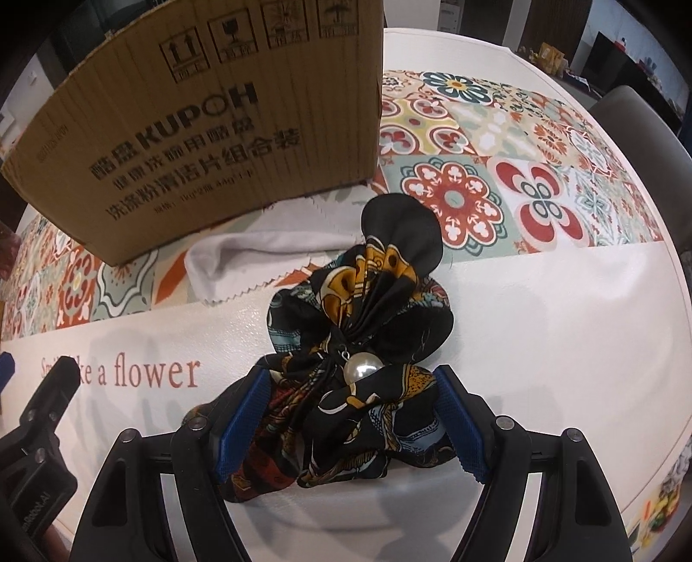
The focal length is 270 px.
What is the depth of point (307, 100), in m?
0.103
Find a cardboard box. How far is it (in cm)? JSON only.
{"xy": [210, 112], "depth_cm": 9.0}
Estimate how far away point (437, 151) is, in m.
0.193
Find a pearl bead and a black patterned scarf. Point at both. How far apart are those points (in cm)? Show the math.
Pearl bead: pixel (363, 363), depth ~ 10.4 cm
Black patterned scarf: pixel (376, 301), depth ~ 10.8 cm
Difference across the image ~ 2.5 cm
Depth difference = 10.8 - 10.4 = 0.4 cm
Total distance = sqrt(difference across the image**2 + depth difference**2) = sqrt(2.5**2 + 0.4**2) = 2.5 cm
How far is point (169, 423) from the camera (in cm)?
12.9
